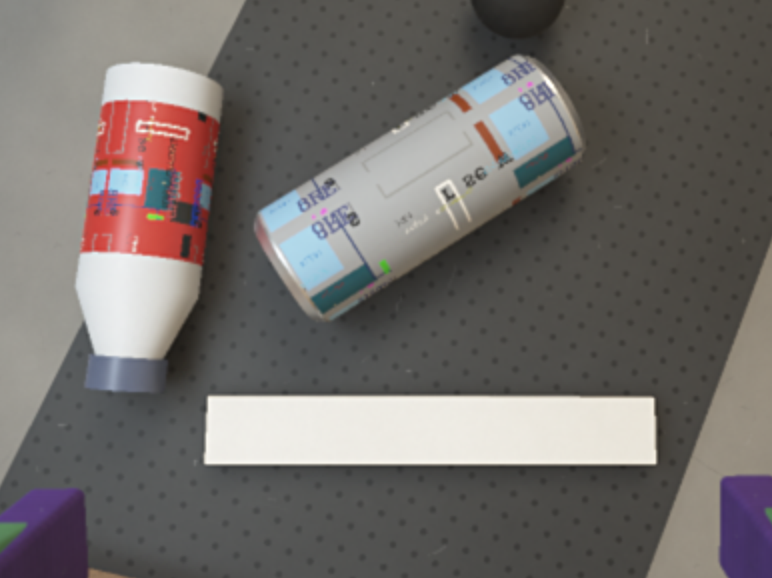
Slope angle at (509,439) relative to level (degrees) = 0
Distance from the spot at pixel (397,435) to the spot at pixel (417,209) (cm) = 9.6
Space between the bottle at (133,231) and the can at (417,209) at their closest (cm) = 2.1
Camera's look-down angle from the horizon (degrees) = 84
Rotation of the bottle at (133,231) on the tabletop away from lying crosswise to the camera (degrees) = 85
